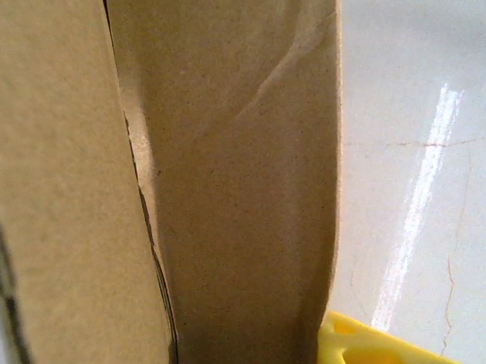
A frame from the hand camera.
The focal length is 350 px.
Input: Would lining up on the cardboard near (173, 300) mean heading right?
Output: no
